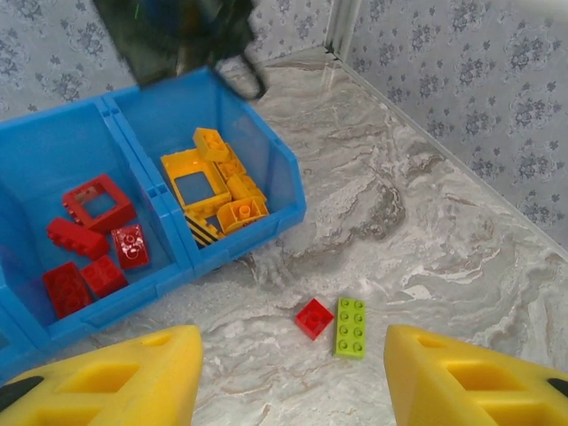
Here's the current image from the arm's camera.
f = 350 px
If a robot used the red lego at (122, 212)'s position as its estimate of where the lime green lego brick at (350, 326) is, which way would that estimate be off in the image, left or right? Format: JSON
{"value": "left"}
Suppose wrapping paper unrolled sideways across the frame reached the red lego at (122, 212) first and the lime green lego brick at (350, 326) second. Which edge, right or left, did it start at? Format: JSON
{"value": "left"}
